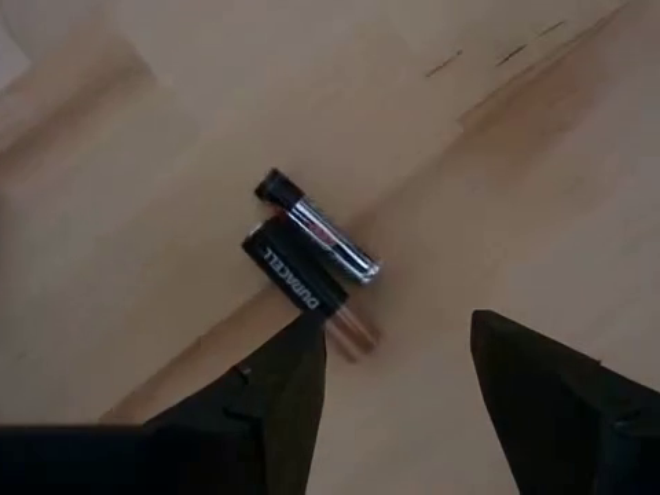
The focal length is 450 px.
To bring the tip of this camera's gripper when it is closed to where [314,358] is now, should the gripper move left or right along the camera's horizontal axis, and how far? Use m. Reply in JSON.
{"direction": "left", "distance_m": 0.020}

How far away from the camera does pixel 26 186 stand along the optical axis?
13.6 cm

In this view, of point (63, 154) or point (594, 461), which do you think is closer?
point (594, 461)

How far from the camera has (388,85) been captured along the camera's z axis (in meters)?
0.136

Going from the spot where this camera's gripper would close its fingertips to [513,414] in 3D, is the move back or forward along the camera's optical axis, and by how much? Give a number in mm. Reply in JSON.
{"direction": "back", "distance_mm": 26}

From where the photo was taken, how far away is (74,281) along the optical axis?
5.43 inches

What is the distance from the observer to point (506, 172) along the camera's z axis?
13.8 cm

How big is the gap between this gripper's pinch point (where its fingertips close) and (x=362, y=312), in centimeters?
3.1

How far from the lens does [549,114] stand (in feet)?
0.450

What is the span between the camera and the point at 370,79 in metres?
0.136

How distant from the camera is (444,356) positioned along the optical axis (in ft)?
0.462

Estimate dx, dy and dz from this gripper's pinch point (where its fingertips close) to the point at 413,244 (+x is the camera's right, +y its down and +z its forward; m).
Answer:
(0.009, -0.021, 0.030)

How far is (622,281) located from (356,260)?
8.9 cm

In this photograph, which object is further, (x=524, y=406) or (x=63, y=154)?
(x=63, y=154)

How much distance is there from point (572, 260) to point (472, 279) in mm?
34

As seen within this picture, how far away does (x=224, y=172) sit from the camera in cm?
13.7

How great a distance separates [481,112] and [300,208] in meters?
0.064

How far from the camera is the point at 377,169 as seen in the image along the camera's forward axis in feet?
0.451

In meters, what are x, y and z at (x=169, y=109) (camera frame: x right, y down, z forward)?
(-0.047, -0.041, 0.136)

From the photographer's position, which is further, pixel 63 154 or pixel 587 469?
pixel 63 154

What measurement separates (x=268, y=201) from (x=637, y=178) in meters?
0.119

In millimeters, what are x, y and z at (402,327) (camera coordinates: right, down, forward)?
(23, 25, 140)

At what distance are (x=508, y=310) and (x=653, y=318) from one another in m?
0.051

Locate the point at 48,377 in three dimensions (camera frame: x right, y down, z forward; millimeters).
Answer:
(-85, 40, 139)

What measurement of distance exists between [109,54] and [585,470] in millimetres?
153
